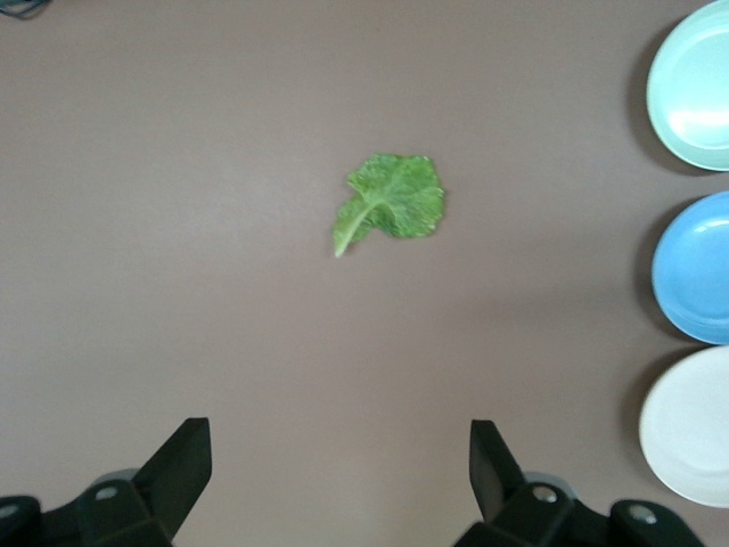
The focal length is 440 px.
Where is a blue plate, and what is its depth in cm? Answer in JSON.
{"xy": [691, 251], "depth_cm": 56.4}
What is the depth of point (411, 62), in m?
0.573
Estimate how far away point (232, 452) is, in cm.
66.6
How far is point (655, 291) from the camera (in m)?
0.563
